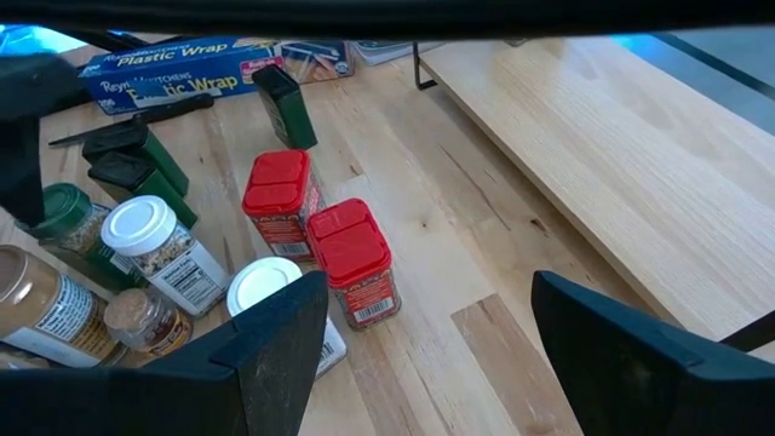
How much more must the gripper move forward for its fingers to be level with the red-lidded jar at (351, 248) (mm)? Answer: 144 millimetres
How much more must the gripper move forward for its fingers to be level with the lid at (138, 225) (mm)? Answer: 148 millimetres
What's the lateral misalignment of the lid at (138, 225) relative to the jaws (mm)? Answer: left 183 millimetres
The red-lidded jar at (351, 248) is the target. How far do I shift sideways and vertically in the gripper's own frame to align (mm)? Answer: left 40 millimetres, down 54 millimetres
